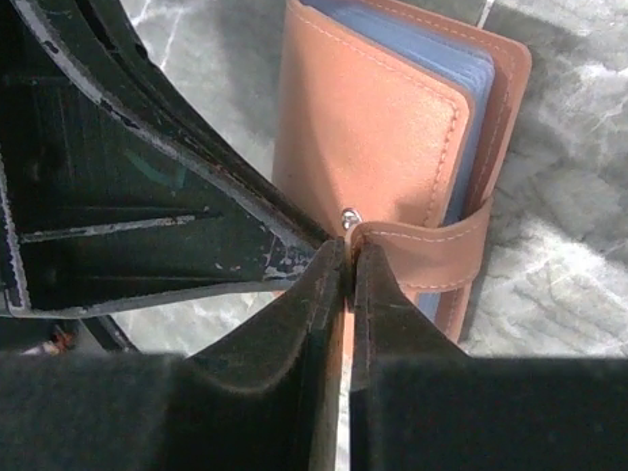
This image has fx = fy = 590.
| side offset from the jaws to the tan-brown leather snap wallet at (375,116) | right by 0.5 cm |
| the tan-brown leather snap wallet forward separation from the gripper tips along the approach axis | 2.9 cm |
